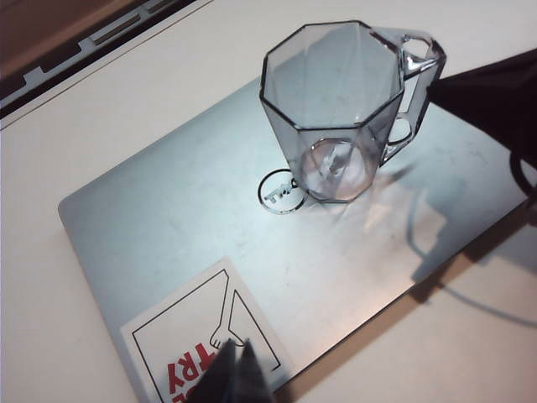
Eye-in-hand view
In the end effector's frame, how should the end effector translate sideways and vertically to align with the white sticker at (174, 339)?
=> Left 61 millimetres, down 130 millimetres.
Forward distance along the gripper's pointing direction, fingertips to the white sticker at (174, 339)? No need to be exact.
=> 118 millimetres.
